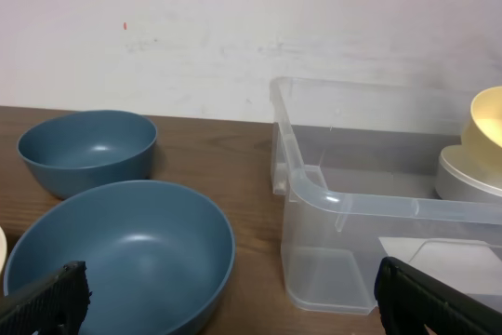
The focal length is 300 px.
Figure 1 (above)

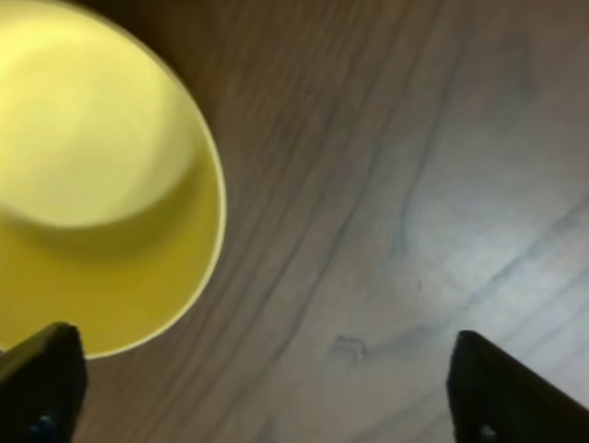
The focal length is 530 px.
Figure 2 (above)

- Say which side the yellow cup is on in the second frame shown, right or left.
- Left
